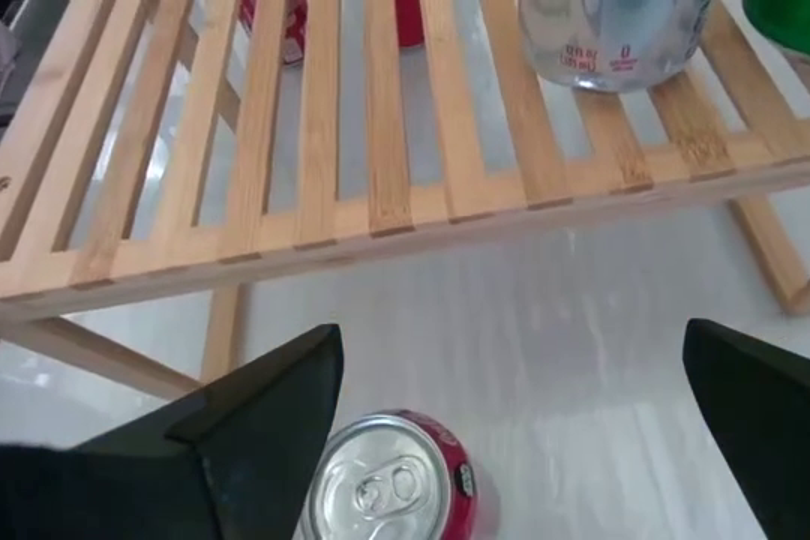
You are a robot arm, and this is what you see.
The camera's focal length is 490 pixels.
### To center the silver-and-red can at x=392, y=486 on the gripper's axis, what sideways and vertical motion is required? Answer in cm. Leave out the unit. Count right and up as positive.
(-3.7, -7.3)

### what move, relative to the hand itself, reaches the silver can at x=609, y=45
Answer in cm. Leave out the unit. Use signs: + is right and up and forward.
(+3.4, +6.8, +7.6)

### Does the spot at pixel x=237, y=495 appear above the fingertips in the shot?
no

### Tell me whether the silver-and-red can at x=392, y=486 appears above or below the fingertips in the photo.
below

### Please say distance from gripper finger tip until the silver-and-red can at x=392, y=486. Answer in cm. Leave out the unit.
8.8

